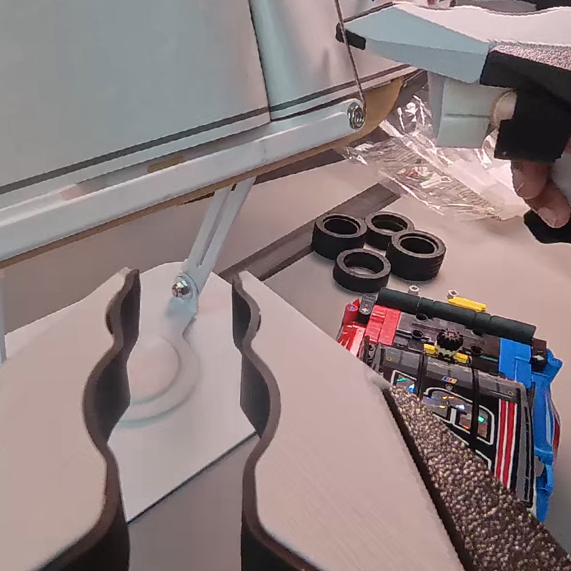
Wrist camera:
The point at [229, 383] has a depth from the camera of 340 mm.
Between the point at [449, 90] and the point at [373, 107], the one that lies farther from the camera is the point at [373, 107].
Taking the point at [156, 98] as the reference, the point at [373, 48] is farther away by 50 mm.
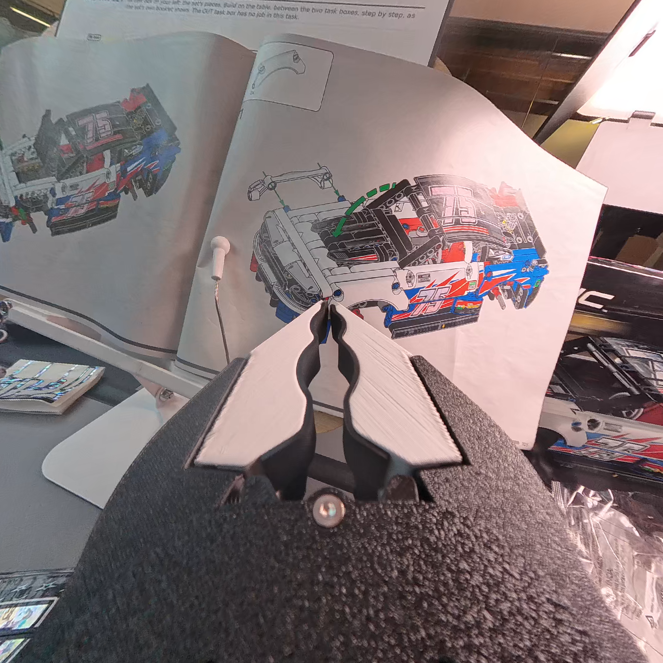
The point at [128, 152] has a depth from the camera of 179 mm.
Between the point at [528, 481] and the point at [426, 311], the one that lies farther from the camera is the point at [426, 311].
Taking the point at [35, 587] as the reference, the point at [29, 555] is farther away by 62 mm.
